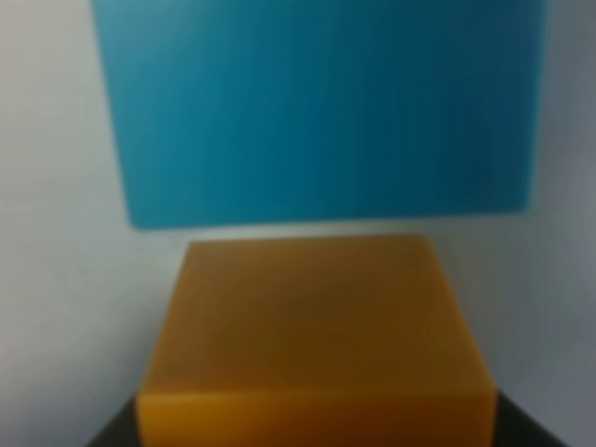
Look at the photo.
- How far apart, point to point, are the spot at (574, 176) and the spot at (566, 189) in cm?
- 0.3 centimetres
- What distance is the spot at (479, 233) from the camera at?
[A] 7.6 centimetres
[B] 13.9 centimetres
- [B] 13.9 centimetres
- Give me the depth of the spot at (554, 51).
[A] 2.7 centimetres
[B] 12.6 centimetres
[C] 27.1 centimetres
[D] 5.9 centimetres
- [B] 12.6 centimetres
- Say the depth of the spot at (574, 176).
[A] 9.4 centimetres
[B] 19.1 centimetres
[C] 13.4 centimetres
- [C] 13.4 centimetres
